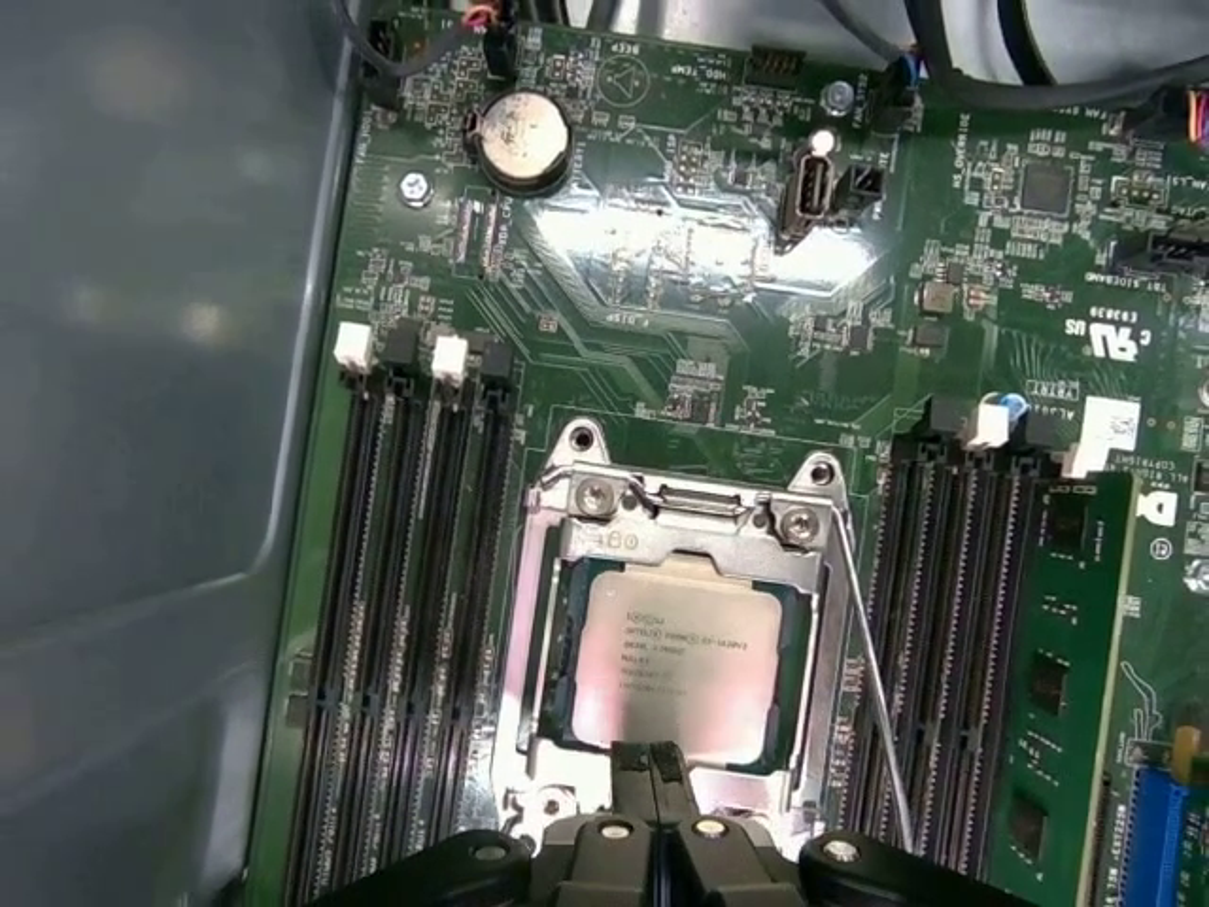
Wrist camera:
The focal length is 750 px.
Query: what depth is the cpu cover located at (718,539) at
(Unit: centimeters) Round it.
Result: around 17 centimeters
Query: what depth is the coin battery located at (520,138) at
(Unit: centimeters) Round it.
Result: around 17 centimeters
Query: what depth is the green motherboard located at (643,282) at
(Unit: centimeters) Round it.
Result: around 17 centimeters
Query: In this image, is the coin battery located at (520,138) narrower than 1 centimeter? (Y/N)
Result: N
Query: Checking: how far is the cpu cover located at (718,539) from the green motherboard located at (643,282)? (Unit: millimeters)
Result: around 62 millimeters
